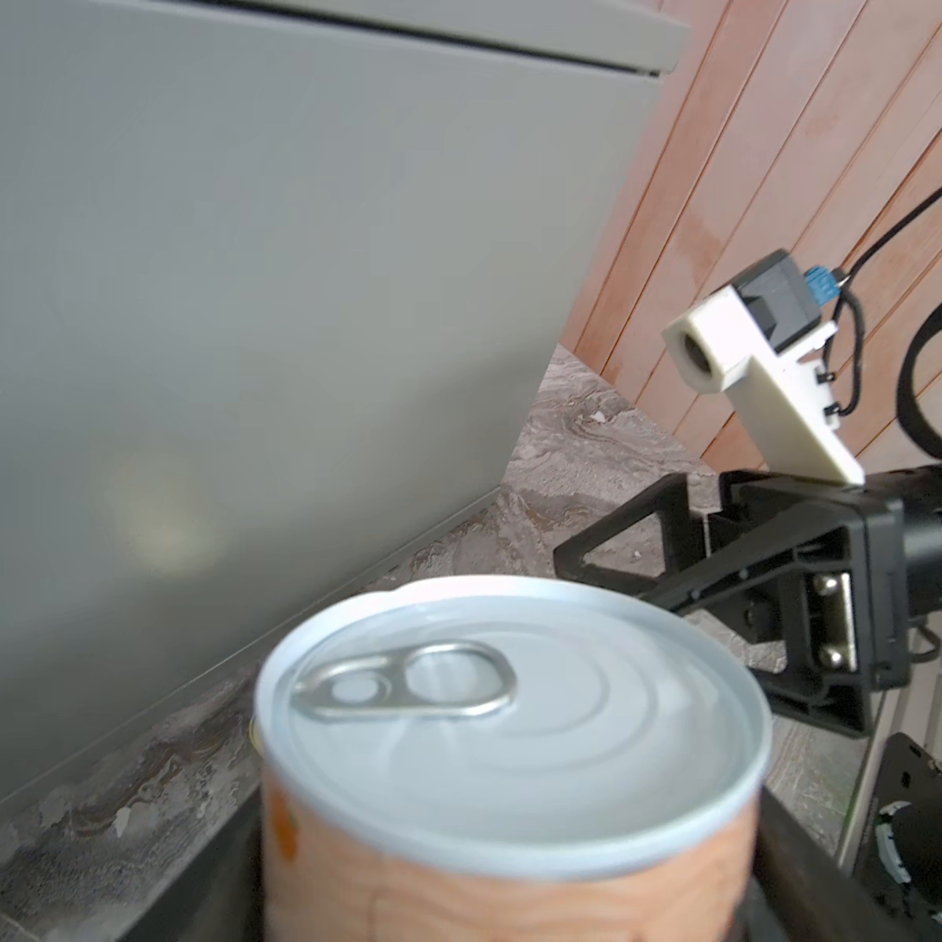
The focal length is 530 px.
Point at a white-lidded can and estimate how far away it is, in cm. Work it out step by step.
Position in the image: (518, 740)
Endpoints: (266, 760), (768, 756)
Size in the image = √((768 − 266)² + (760 − 756)²) = 502 px
Physical size ≈ 6.3 cm
Distance from the camera = focal length × physical size ÷ size in the image = 530 × 6.3 ÷ 502 = 6.7 cm
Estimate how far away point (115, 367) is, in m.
0.167
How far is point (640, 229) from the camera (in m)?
0.689
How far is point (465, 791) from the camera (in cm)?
6.3
